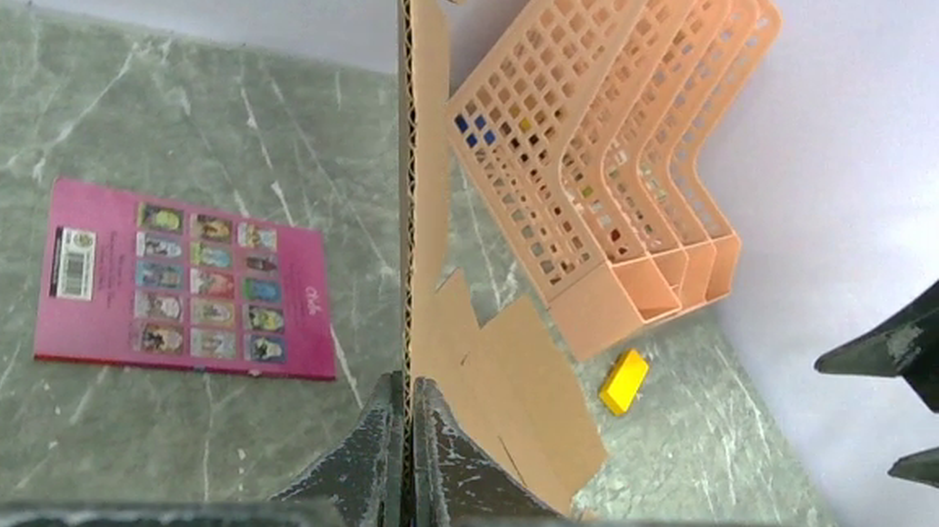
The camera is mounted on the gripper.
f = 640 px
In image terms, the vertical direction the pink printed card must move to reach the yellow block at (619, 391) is down.
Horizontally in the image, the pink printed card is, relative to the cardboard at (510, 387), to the left.
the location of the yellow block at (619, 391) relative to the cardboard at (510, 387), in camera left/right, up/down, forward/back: 12.1 cm to the right, 1.2 cm down and 6.8 cm forward
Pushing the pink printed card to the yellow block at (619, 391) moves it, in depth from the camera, farther
